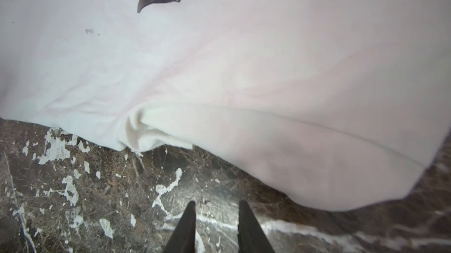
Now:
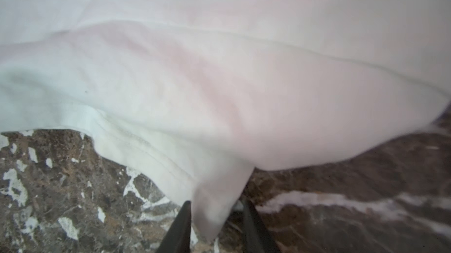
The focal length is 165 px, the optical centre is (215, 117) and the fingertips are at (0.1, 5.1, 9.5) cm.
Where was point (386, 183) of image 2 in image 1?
[347, 223]
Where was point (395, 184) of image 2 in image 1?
[353, 224]
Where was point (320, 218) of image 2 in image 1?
[298, 244]
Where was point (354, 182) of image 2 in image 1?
[323, 218]
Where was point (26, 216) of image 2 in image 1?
[75, 214]
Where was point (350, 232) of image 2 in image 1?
out of view
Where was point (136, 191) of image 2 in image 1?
[162, 205]
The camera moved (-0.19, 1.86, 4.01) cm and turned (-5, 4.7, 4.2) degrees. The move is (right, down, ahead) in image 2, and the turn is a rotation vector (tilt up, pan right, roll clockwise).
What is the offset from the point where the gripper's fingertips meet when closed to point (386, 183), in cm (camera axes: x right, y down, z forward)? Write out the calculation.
Match in image 1: (347, 223)
Lens distortion: small
With the camera's turn undone = (347, 223) rotated by (5, -4.7, -4.2) degrees = (327, 190)
Disparity in x = 327 − 386 = -59 px
Pixels from centre = 327 − 215 = 112 px
Depth = (focal length × move right − pixels from centre × move ahead) / disparity = (165 × (-0.19) − 112 × 4.01) / (-59) = (-31.35 − 449.12) / (-59) = -480.47 / (-59) = 8.1 cm
Right of the camera ≈ 8.5 cm
Down from the camera ≈ 3.1 cm
From the fingertips = (right, down, depth) − fingertips = (8.5, 3.1, 8.1) − (0.1, 5.1, 9.5) = (8.4, -2.0, -1.4) cm
Between the fingers? no
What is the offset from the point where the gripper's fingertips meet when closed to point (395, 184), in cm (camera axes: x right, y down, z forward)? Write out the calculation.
Match in image 1: (353, 224)
Lens distortion: small
With the camera's turn undone = (353, 224) rotated by (5, -4.7, -4.2) degrees = (332, 190)
Disparity in x = 332 − 395 = -63 px
Pixels from centre = 332 − 215 = 117 px
Depth = (focal length × move right − pixels from centre × move ahead) / disparity = (165 × (-0.19) − 117 × 4.01) / (-63) = (-31.35 − 469.17) / (-63) = -500.52 / (-63) = 7.9 cm
Right of the camera ≈ 8.7 cm
Down from the camera ≈ 3.0 cm
From the fingertips = (right, down, depth) − fingertips = (8.7, 3.0, 7.9) − (0.1, 5.1, 9.5) = (8.6, -2.1, -1.6) cm
Between the fingers? no
